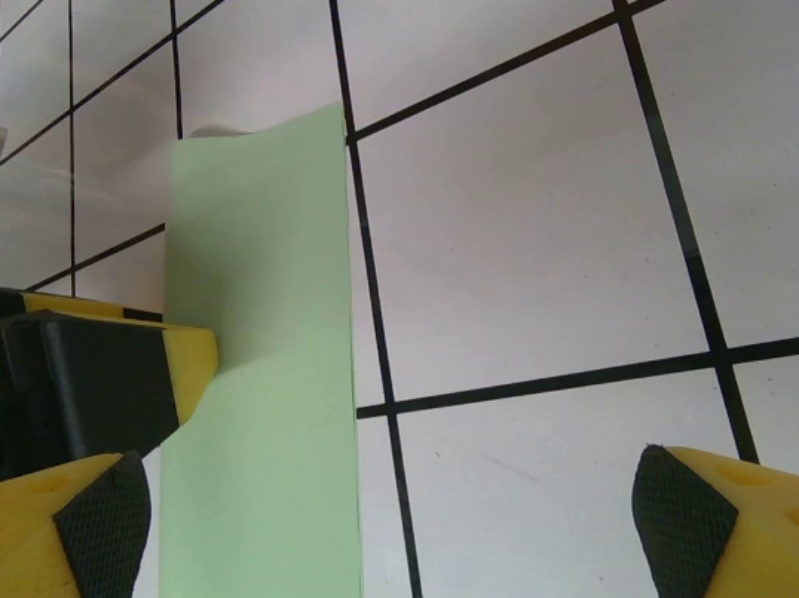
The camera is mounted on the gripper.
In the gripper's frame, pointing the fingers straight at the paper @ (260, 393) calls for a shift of 1.9 in to the left and 3.0 in down.
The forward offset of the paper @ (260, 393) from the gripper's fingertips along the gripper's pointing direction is 4.6 in.
